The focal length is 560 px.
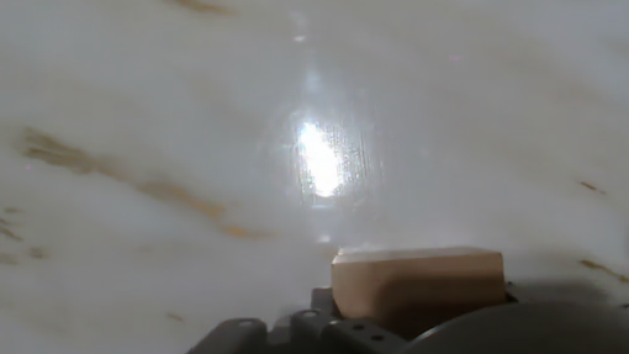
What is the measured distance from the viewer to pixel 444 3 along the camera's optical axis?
26.0cm

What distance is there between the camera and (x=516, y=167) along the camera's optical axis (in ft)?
0.825

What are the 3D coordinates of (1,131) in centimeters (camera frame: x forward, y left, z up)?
(27.0, 15.0, 2.2)

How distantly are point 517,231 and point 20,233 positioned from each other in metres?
0.229

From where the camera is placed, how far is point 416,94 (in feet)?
0.844

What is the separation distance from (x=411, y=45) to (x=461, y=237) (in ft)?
0.301

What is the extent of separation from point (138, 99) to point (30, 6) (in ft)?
0.239

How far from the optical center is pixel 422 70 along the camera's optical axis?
25.8cm

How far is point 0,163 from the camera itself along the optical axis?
269 mm

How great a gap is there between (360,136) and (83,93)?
0.134 m

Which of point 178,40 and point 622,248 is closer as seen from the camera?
point 622,248

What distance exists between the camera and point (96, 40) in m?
0.271

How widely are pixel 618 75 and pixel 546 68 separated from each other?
3.2 cm

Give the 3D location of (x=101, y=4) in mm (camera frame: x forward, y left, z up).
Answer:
(272, 104, 84)

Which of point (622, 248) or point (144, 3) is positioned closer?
point (622, 248)

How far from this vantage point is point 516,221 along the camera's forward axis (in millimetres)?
249

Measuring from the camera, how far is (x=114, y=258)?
0.261 m

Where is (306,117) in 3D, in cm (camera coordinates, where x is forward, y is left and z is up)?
(26.0, 0.4, 2.8)

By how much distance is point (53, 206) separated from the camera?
0.265 meters

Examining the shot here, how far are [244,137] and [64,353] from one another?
0.129m
